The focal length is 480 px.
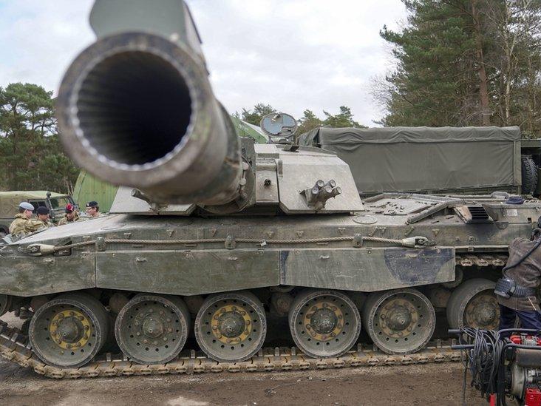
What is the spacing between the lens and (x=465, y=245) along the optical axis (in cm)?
612

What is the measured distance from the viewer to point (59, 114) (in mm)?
2165

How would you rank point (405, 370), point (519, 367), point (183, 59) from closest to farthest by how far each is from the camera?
point (183, 59) → point (519, 367) → point (405, 370)

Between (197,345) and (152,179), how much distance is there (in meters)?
5.31

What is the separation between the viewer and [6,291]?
19.4 feet

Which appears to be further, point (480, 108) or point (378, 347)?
point (480, 108)

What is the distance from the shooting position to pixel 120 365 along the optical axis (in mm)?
6052

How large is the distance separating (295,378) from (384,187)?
349 inches

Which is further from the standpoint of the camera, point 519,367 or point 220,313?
point 220,313

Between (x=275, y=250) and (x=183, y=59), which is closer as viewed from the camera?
(x=183, y=59)

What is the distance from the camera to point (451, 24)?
20673 mm

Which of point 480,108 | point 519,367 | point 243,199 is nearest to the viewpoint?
point 519,367

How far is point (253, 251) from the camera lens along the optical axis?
5876 millimetres

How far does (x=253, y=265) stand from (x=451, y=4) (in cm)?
2004

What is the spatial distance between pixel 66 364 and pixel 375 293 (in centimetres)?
397

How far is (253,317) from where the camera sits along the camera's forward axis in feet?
20.3

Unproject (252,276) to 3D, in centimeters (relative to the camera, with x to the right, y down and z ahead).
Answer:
(-22, 91, 591)

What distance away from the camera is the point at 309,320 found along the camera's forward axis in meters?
6.25

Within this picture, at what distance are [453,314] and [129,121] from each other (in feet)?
17.7

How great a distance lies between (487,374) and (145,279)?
3.90 metres

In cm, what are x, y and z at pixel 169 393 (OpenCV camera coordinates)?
(-114, 217, 553)

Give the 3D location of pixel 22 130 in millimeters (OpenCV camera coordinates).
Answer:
(-19857, -5817, 39847)

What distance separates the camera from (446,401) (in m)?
5.08
